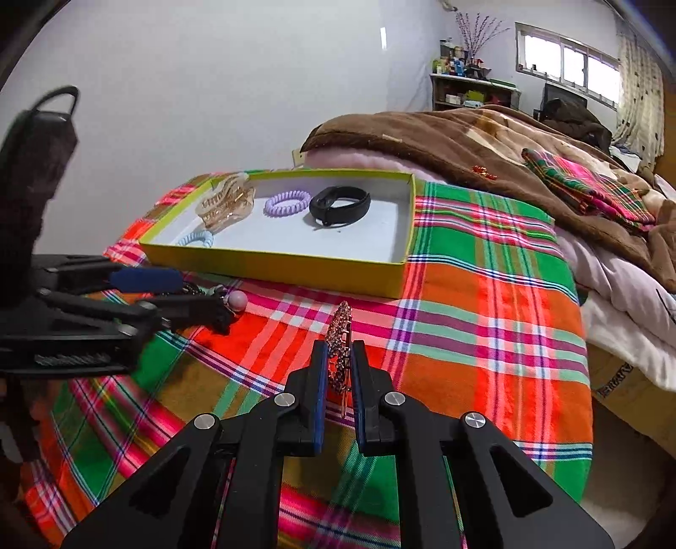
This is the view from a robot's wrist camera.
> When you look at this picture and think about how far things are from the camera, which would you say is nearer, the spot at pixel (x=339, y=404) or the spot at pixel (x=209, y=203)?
The spot at pixel (x=339, y=404).
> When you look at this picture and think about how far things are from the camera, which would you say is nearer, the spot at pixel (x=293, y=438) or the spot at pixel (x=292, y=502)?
The spot at pixel (x=293, y=438).
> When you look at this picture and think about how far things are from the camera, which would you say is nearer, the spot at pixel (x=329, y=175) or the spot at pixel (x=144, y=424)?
The spot at pixel (x=144, y=424).
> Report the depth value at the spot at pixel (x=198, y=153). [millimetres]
About 816 millimeters.
